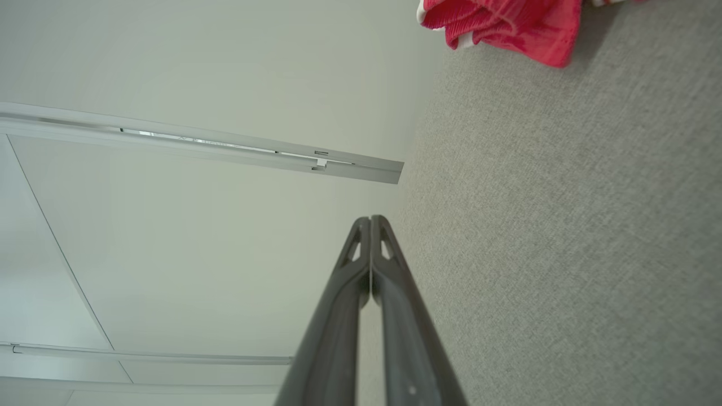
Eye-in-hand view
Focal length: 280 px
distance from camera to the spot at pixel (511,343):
17.1 cm.
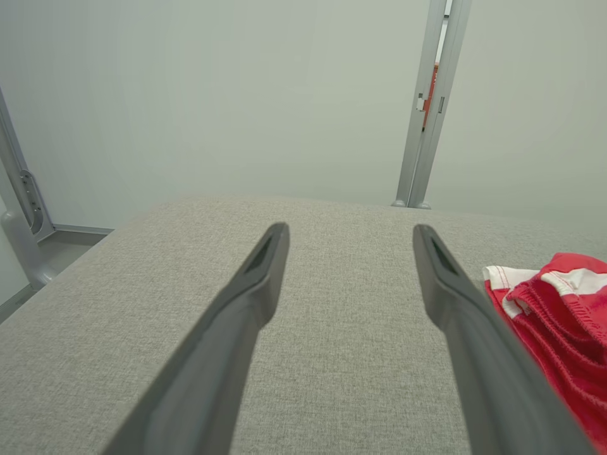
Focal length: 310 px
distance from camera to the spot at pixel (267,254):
9.1 cm.
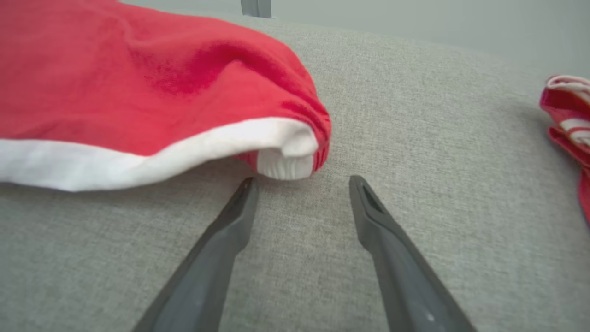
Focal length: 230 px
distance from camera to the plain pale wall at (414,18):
44.3 cm.
